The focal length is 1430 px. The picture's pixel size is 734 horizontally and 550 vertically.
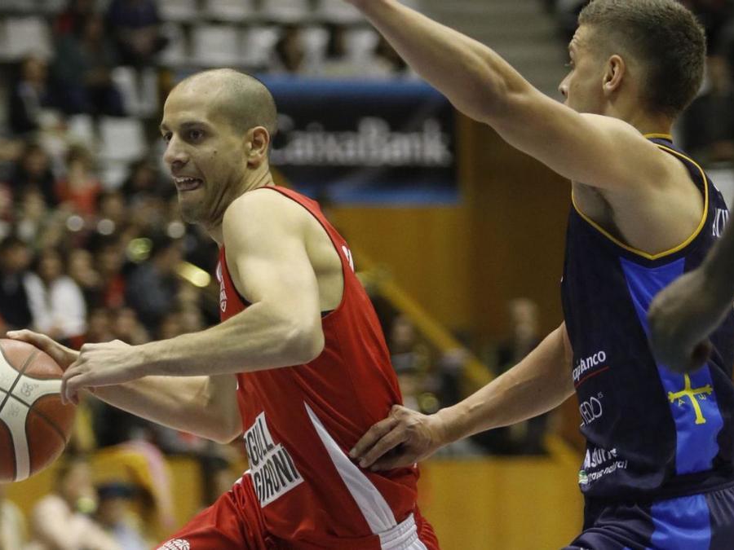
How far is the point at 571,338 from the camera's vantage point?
385 cm

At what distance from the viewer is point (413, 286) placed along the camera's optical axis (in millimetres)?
17247

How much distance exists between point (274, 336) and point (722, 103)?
1217 cm

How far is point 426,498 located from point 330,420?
721 centimetres

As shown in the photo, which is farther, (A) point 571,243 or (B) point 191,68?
(B) point 191,68

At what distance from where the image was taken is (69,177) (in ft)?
44.4

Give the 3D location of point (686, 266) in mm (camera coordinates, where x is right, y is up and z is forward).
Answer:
(796, 20, 3601)

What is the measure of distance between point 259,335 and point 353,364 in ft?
1.87

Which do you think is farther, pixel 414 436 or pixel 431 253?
pixel 431 253

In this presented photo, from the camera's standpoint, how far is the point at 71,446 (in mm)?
9549

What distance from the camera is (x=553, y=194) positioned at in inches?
645

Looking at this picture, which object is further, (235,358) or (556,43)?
(556,43)

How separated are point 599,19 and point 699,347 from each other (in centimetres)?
158

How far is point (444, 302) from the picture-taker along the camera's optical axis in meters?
17.4

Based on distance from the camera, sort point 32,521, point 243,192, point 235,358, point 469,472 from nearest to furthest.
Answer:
point 235,358
point 243,192
point 32,521
point 469,472

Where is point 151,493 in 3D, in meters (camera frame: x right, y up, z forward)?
(-1.40, -1.42, 9.26)

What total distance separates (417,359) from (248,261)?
9.26 metres

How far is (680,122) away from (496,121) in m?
12.4

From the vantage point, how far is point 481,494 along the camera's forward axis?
1181 cm

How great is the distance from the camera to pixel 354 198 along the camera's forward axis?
16.7 metres

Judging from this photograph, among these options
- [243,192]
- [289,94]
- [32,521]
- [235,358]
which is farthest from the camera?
[289,94]

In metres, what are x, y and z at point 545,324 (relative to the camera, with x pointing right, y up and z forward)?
(2.03, -0.57, 16.36)

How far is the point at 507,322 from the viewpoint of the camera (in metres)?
17.2
